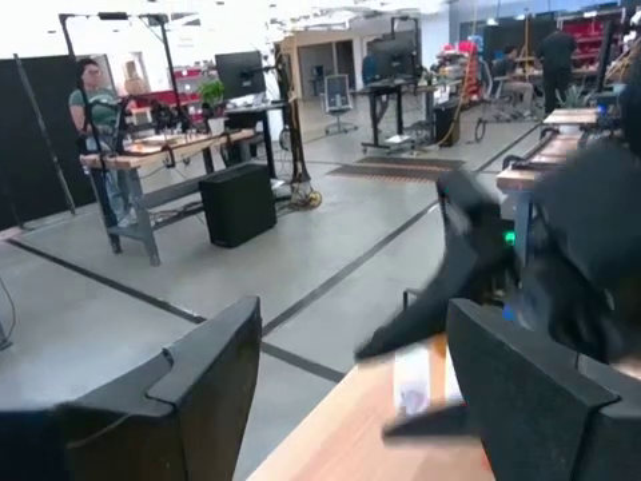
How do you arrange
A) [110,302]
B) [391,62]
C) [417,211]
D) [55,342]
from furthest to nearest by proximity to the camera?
[391,62] > [417,211] > [110,302] > [55,342]

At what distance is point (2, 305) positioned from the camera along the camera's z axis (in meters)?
3.088

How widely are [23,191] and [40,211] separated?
25.8 cm

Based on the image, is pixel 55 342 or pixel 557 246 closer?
pixel 557 246

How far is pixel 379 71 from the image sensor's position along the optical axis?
5.440m

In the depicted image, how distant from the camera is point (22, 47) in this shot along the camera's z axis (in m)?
4.229

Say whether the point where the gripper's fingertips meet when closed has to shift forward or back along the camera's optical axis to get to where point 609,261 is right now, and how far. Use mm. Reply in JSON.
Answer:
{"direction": "forward", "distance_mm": 74}

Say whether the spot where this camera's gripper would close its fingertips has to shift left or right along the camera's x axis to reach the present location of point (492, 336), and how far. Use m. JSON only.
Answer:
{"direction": "right", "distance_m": 0.023}

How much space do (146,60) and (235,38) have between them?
49.00 inches

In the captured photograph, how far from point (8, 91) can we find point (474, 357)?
5.293 m

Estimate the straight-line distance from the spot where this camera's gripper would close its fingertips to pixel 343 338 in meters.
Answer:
2.245

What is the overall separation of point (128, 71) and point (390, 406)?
14.315 feet

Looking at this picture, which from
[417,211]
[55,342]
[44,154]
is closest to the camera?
[55,342]

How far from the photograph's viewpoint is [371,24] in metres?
5.634

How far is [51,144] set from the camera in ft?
14.801

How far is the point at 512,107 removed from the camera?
235.96 inches

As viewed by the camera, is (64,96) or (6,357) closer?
(6,357)

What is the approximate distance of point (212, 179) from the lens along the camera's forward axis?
354.5cm

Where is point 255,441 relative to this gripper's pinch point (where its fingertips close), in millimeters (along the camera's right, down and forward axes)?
(-266, 775, 1589)

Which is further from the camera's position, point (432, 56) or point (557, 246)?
point (432, 56)

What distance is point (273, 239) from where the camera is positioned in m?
3.731

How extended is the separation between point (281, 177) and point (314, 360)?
10.155 ft

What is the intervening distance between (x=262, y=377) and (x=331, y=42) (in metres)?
4.974

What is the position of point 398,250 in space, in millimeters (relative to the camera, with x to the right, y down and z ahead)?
(586, 76, 3242)

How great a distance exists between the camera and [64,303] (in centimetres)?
298.8

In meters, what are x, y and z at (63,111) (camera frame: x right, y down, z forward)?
(-2.709, -1.358, 4.552)

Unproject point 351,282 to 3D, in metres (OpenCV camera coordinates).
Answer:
(0.209, 0.280, 2.874)
